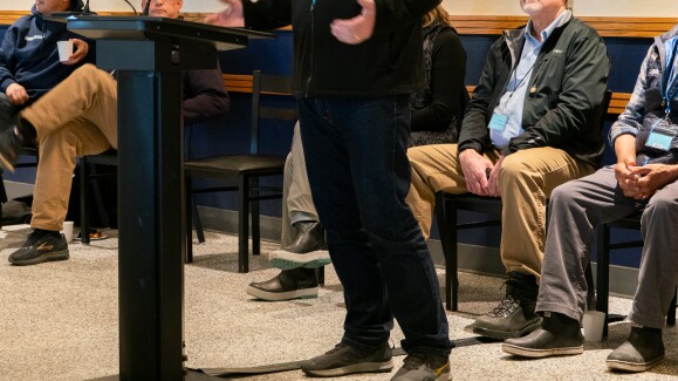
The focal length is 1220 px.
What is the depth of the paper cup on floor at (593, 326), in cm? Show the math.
Opposite edges: (593, 310), (593, 343)
Physical size ≈ 10.5 cm
Size in pixels = 343 - 310 = 33 px
Depth = focal length × physical size / size in pixels = 1220 × 10.5 / 33 = 388.2 cm
